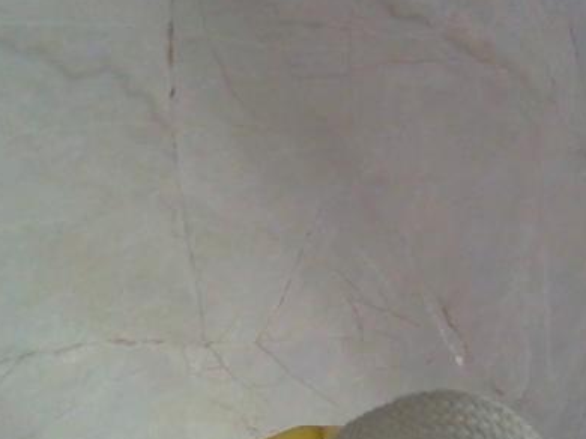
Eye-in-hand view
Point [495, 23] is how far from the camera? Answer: 18.3 cm or so.
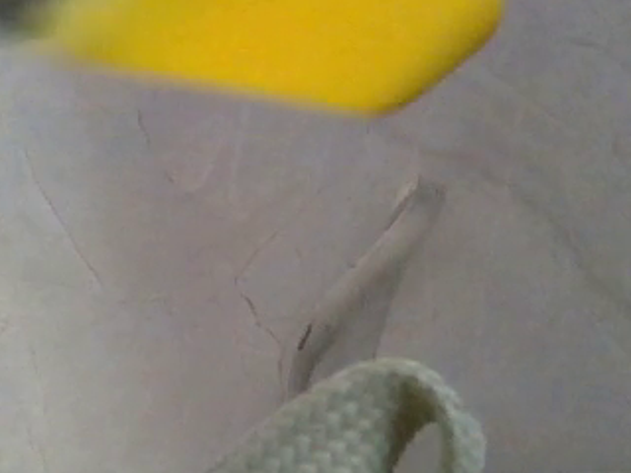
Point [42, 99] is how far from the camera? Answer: 35.3 cm or so.
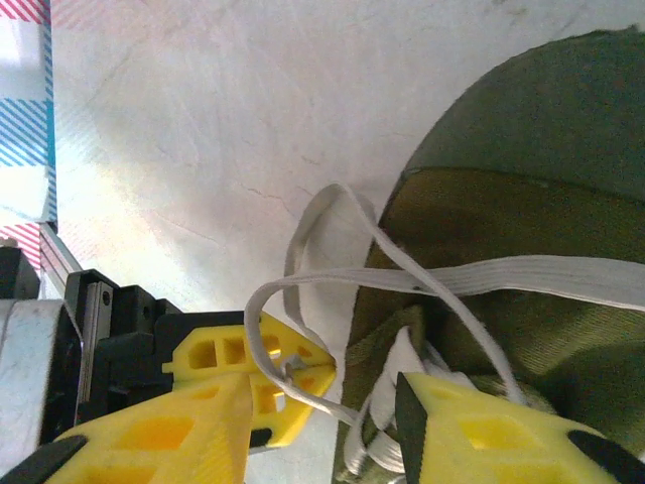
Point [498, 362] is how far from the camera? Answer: 10.5 cm or so.
